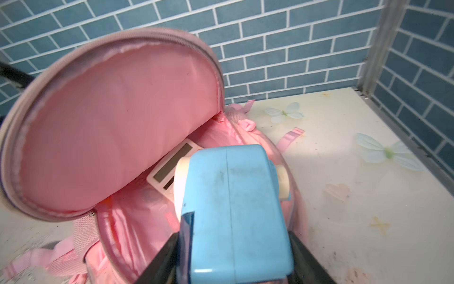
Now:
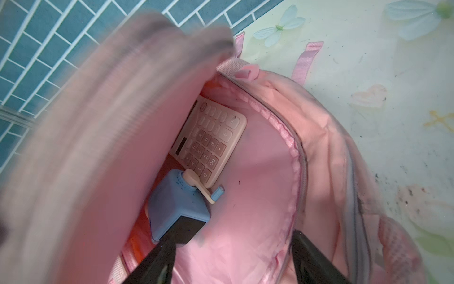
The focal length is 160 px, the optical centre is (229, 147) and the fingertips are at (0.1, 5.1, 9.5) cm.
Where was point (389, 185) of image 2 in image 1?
[342, 264]
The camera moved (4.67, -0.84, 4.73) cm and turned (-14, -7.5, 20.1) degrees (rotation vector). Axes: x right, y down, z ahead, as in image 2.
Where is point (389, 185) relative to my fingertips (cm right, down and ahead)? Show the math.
Same point in image 1: (342, 264)
Lens distortion: small
Corrected for the turn = (342, 264) rotated by (14, 7.5, -20.1) degrees = (389, 176)
Shift in y = 176 - 185 = -9 px, too small to triangulate
Depth by eye ≈ 16.8 cm
Right of the camera ≈ 16.9 cm
Down from the camera ≈ 3.8 cm
From the fingertips = (right, down, depth) - fingertips = (16.9, 3.8, 16.8) - (0.1, 5.1, 9.5) = (16.8, -1.3, 7.3) cm
Between the fingers? no
